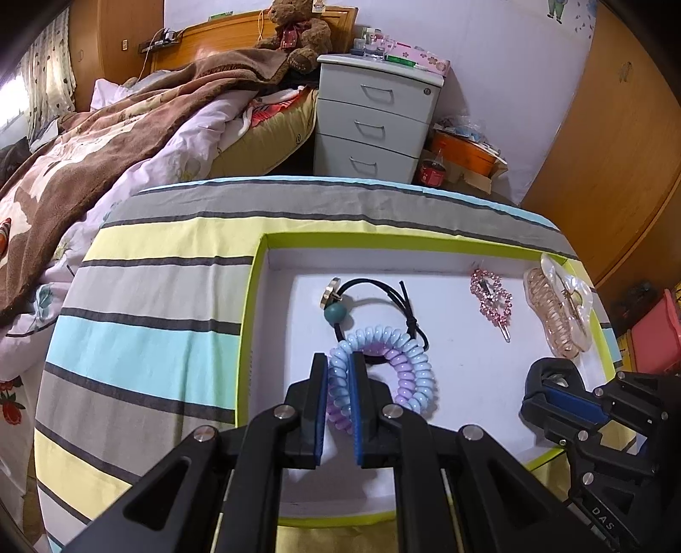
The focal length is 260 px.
How far does the spot at pixel <178, 124> lie from the point of view of this shot, in inches? A rough figure will do.
Answer:
16
Tell me if the spot at pixel <513, 414> is nearer to the camera than 3 inches. True or false?
Answer:
False.
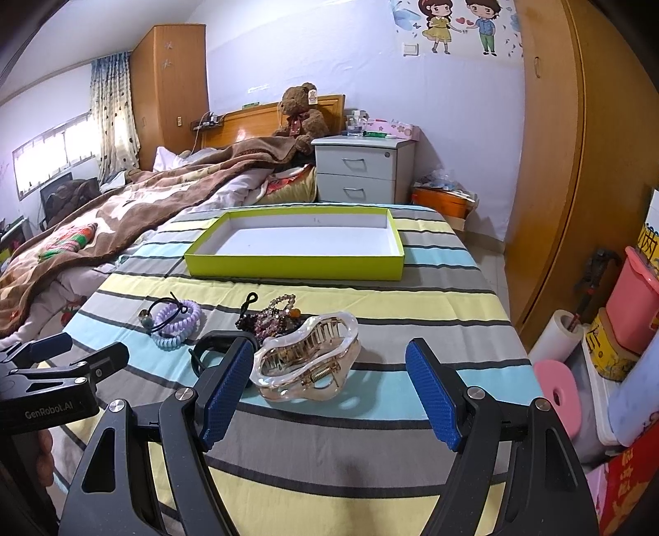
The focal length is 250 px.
How far does the spot at pixel <300, 184> lie from the point of view of this shot, in inches? A rough figure will do.
Answer:
44
Tell me if the spot at pixel <435, 220> is nearer to the camera than 26 inches. True or false?
Answer:
True.
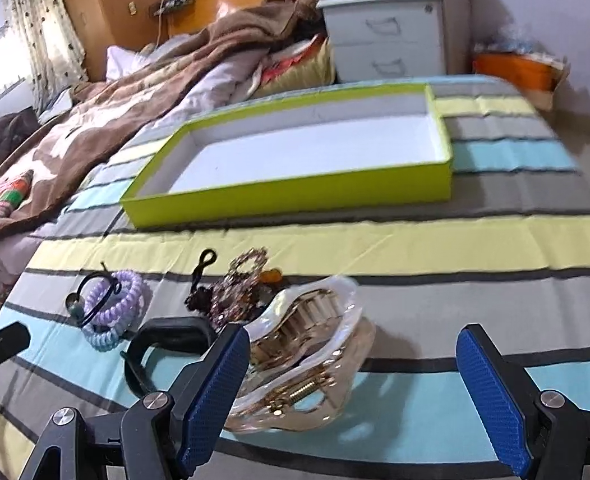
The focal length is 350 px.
How far does the spot at pixel <335, 366> lie from the point of view of this shot, in inches? A rough figure will do.
Answer:
5
Tell me if the spot at pixel <226, 336> is nearer to the camera than 2 inches. True or false?
Answer:
False.
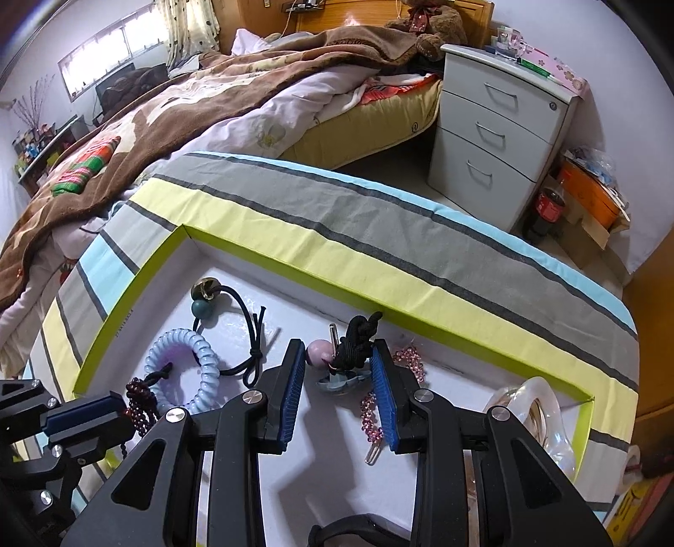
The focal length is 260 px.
How far does the spot at pixel <326, 90> lie from the point of view of this shot, in inches? A rough figure will do.
Answer:
20
Tell me if the spot at pixel <402, 283> is nearer to the camera than 10 inches. True or false?
Answer:
True.
